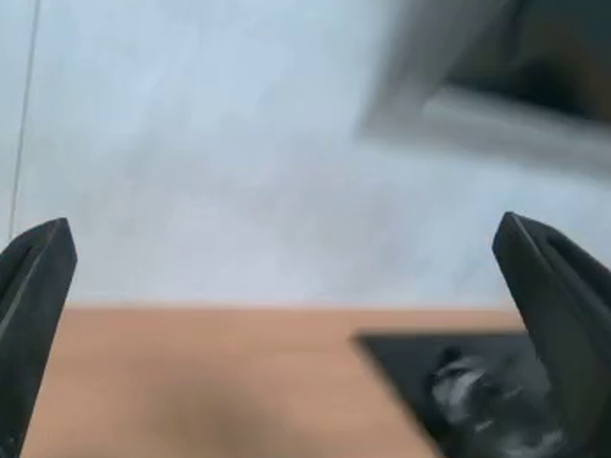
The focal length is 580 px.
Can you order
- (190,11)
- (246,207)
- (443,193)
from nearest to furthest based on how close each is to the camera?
(190,11)
(246,207)
(443,193)

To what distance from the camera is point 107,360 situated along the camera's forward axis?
668mm

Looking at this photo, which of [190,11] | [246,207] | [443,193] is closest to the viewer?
[190,11]

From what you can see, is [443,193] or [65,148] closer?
[65,148]

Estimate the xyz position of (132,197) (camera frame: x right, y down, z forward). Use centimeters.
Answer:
(-22.1, -4.1, 71.6)

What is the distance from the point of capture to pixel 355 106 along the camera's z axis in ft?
2.63

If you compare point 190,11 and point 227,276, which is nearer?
point 190,11

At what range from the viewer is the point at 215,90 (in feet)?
2.27

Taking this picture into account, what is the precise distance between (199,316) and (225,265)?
8.6cm

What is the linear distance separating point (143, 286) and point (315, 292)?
1.028 ft

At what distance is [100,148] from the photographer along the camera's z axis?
0.66 meters

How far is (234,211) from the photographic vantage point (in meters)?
0.80

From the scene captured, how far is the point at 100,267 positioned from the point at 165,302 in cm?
12.2

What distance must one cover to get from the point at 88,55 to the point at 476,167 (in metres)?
0.65

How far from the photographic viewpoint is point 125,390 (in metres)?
0.64

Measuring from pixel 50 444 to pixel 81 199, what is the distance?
296mm

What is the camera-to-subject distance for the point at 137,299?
0.80 m

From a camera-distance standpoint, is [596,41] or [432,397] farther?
[432,397]

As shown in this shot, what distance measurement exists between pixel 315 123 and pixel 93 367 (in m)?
0.43

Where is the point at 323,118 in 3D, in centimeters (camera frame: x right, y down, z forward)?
(2.4, -15.0, 78.7)

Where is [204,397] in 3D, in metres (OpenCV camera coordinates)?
(-0.123, 0.206, 0.679)

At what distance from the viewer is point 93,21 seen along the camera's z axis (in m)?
0.59

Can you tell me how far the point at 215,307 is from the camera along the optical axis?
0.86 meters
